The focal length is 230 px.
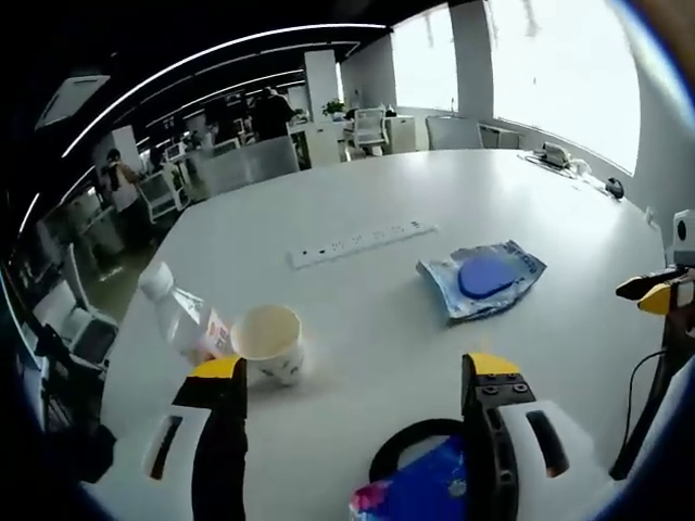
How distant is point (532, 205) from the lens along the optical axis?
20.08 inches

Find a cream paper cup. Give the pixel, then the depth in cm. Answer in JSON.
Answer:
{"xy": [269, 342], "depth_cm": 22.9}

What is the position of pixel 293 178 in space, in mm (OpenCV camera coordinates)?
(-229, -300, 814)

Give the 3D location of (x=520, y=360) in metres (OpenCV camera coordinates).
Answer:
(0.208, 0.129, 0.209)

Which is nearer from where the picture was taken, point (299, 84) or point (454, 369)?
point (454, 369)

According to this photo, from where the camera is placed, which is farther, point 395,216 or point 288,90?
point 288,90

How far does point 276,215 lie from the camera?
1.883 ft

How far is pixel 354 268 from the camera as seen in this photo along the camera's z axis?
1.244ft

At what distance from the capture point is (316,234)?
18.64 inches

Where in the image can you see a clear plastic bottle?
(184, 317)

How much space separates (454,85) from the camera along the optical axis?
7.401ft

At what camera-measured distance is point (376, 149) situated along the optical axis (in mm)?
3322

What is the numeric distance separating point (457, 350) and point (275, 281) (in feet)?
0.98

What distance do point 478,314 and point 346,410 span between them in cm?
20.5

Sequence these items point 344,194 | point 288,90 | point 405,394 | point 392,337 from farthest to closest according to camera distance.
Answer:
point 288,90, point 344,194, point 392,337, point 405,394

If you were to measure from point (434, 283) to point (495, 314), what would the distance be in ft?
0.34

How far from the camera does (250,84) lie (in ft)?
12.52

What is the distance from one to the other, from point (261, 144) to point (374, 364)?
0.98 m

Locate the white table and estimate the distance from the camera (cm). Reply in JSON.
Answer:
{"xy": [357, 326], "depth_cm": 29.0}

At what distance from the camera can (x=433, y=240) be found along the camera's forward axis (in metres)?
0.42

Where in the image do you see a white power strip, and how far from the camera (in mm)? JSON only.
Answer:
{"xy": [364, 241], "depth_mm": 436}
